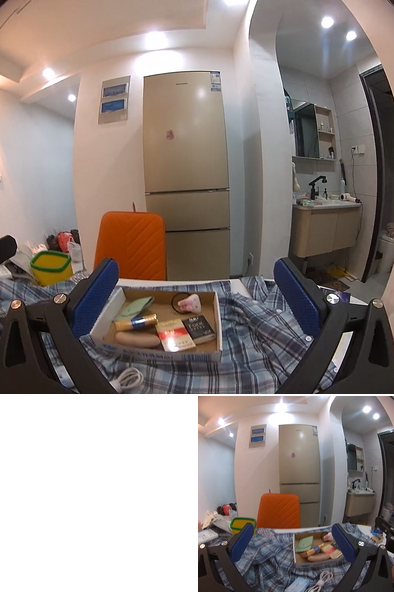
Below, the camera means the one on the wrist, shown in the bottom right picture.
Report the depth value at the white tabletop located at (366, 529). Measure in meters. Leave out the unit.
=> 0.459
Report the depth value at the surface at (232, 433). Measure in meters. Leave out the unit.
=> 1.681
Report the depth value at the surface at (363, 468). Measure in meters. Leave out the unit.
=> 1.682
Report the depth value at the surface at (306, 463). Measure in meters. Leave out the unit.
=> 1.083
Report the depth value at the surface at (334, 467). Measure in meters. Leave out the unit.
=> 1.209
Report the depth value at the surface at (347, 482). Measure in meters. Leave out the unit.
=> 1.286
